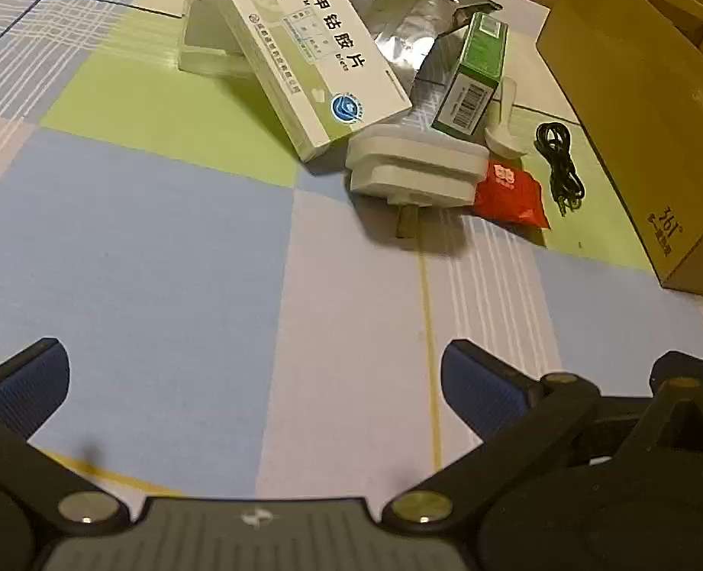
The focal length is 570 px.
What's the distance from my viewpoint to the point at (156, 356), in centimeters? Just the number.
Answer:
21.5
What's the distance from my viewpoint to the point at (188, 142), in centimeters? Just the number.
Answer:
29.9
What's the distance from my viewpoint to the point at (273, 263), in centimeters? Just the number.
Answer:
26.4
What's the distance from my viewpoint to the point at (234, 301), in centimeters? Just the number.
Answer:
24.4
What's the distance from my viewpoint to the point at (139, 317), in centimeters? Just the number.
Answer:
22.2
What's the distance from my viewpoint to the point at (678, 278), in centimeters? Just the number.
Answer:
34.3
